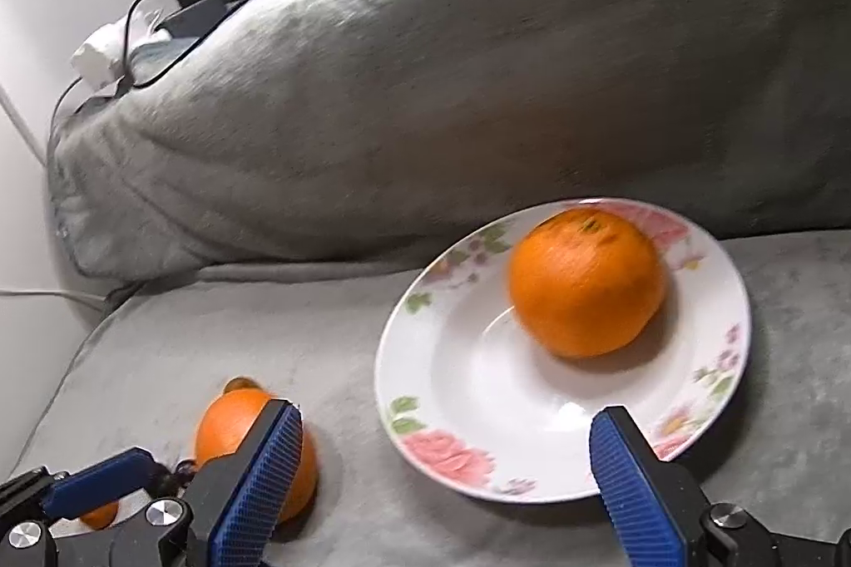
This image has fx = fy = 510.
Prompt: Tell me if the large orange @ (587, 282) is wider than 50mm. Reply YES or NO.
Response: YES

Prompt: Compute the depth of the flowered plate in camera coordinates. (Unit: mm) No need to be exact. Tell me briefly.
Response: It's roughly 240mm from the lens.

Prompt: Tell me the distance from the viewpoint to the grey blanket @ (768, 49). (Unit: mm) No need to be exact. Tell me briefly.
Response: I'd say 182mm.

